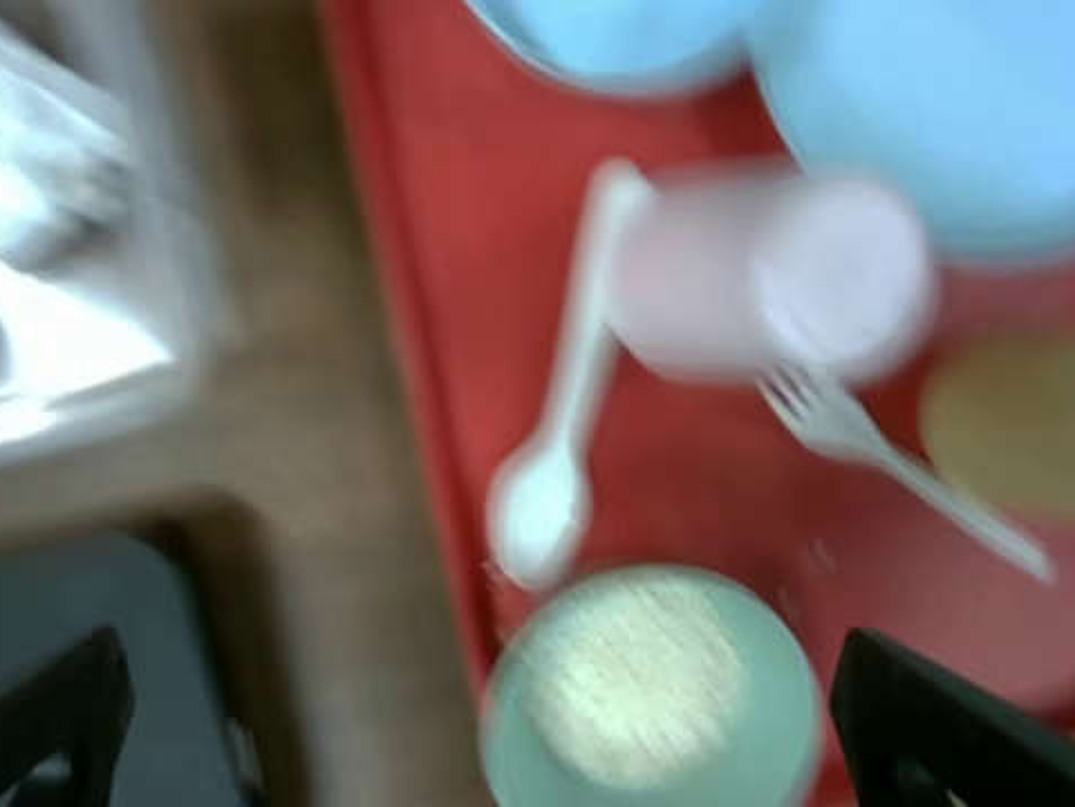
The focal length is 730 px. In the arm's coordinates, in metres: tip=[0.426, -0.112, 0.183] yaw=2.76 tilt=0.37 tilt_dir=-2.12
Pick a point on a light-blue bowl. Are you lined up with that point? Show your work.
Light-blue bowl: at (1015, 104)
Going straight down, the gripper lands at: (454, 448)
Offset right in the picture ≈ 0.217 m
Offset up in the picture ≈ 0.135 m
Picture right, in the arm's axes = (cos(yaw), sin(yaw)) = (cos(2.76), sin(2.76)) = (-0.928, 0.372)
Picture up, in the arm's axes = (-sin(yaw), cos(yaw)) = (-0.372, -0.928)
Move = offset right × picture right + offset up × picture up = 0.217 × (-0.928, 0.372) + 0.135 × (-0.372, -0.928) = (-0.252, -0.045) m
Target = tip + move = (0.426, -0.112) + (-0.252, -0.045) = (0.174, -0.157) m
Length of the move = √((-0.252)² + (-0.045)²) = 0.256 m
Lined up (within 0.02 m)? 0.256 ≥ 0.02, so no
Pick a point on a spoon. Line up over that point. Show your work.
Spoon: at (538, 512)
Going straight down, the gripper lands at: (454, 448)
Offset right in the picture ≈ 0.033 m
Offset up in the picture ≈ -0.026 m
Picture right, in the arm's axes = (cos(yaw), sin(yaw)) = (cos(2.76), sin(2.76)) = (-0.928, 0.372)
Picture up, in the arm's axes = (-sin(yaw), cos(yaw)) = (-0.372, -0.928)
Move = offset right × picture right + offset up × picture up = 0.033 × (-0.928, 0.372) + (-0.026) × (-0.372, -0.928) = (-0.021, 0.036) m
Target = tip + move = (0.426, -0.112) + (-0.021, 0.036) = (0.405, -0.076) m
Length of the move = √((-0.021)² + 0.036²) = 0.042 m
Already lined up (within 0.02 m)? 0.042 ≥ 0.02, so no
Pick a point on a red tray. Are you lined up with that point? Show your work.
Red tray: at (478, 142)
Going straight down, the gripper lands at: (454, 448)
Offset right in the picture ≈ 0.009 m
Offset up in the picture ≈ 0.116 m
Picture right, in the arm's axes = (cos(yaw), sin(yaw)) = (cos(2.76), sin(2.76)) = (-0.928, 0.372)
Picture up, in the arm's axes = (-sin(yaw), cos(yaw)) = (-0.372, -0.928)
Move = offset right × picture right + offset up × picture up = 0.009 × (-0.928, 0.372) + 0.116 × (-0.372, -0.928) = (-0.052, -0.104) m
Target = tip + move = (0.426, -0.112) + (-0.052, -0.104) = (0.374, -0.216) m
Length of the move = √((-0.052)² + (-0.104)²) = 0.116 m
Lined up (within 0.02 m)? 0.116 ≥ 0.02, so no
